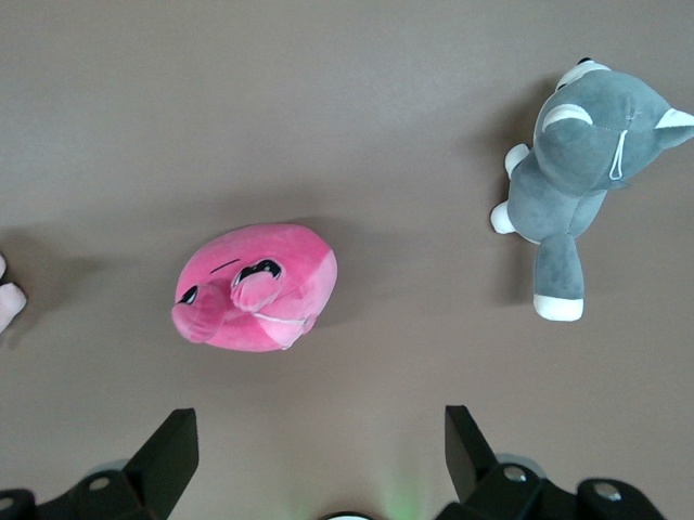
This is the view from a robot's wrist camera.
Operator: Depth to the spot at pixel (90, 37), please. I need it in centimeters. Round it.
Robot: Its depth is about 48 cm.
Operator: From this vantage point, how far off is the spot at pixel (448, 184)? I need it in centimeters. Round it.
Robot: About 53 cm from the camera.
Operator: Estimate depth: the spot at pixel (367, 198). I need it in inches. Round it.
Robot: Its depth is about 21 in.
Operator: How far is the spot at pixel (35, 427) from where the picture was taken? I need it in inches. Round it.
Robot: Somewhere near 25 in.
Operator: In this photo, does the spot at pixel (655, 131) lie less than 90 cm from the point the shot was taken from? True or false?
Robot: true
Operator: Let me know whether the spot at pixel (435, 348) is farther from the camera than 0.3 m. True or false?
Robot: true
